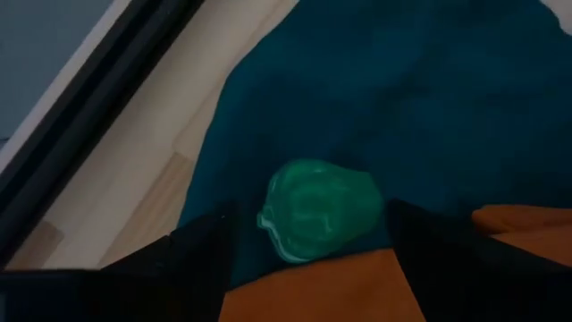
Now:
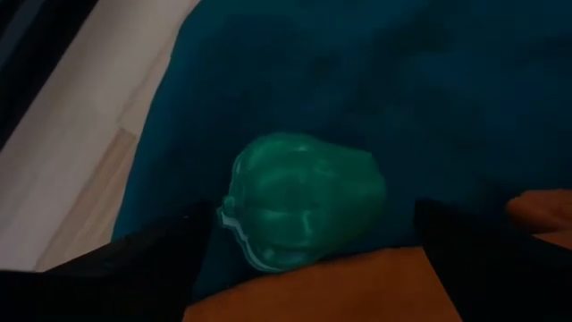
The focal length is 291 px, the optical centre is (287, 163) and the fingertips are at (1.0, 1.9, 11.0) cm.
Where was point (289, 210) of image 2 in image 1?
[314, 215]
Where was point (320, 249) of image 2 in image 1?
[333, 245]
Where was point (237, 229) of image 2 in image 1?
[272, 229]
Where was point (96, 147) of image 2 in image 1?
[155, 165]
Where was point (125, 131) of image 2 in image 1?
[178, 154]
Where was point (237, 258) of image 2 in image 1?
[269, 252]
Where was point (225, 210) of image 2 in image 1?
[264, 215]
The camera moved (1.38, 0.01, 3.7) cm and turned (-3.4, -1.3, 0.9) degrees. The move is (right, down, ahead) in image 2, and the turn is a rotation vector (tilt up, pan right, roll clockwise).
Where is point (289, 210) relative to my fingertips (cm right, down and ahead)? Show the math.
Same point in image 1: (314, 215)
Lens distortion: small
With the camera's turn undone = (314, 215) rotated by (3.4, 1.3, -0.9) degrees = (321, 197)
Parallax in x = 321 − 289 = 32 px
Pixels from centre = 321 − 287 = 34 px
Depth = (focal length × move right − pixels from centre × move ahead) / parallax = (291 × 1.38 − 34 × 3.7) / 32 = (401.58 − 125.8) / 32 = 275.78 / 32 = 8.6 cm
Right of the camera = (x − centre x) × depth / focal length = (289 − 287) × 8.6 / 291 = 0.1 cm
Down from the camera = (y − centre y) × depth / focal length = (210 − 163) × 8.6 / 291 = 1.4 cm
Offset = (right, down, depth) − fingertips = (0.1, 1.4, 8.6) − (1.0, 1.9, 11.0) = (-0.9, -0.5, -2.4) cm
If I closed now, would that point be between the fingertips? maybe
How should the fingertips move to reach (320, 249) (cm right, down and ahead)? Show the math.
Same point in image 1: (333, 245)
Lens distortion: small
With the camera's turn undone = (333, 245) rotated by (3.4, 1.3, -0.9) degrees = (340, 226)
Parallax in y = 226 − 249 = -23 px
Pixels from centre = 226 − 163 = 63 px
Depth = (focal length × move down − pixels from centre × move ahead) / parallax = (291 × 0.01 − 63 × 3.7) / (-23) = (2.91 − 233.1) / (-23) = -230.19 / (-23) = 10.0 cm
Right of the camera = (x − centre x) × depth / focal length = (320 − 287) × 10.0 / 291 = 1.1 cm
Down from the camera = (y − centre y) × depth / focal length = (249 − 163) × 10.0 / 291 = 3.0 cm
Offset = (right, down, depth) − fingertips = (1.1, 3.0, 10.0) − (1.0, 1.9, 11.0) = (0.1, 1.1, -1.0) cm
If I closed now, would that point be between the fingertips? yes
